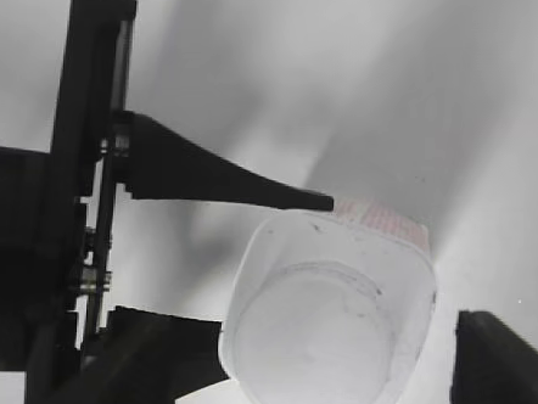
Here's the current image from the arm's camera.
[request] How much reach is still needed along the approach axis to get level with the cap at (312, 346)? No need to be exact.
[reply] around 2 cm
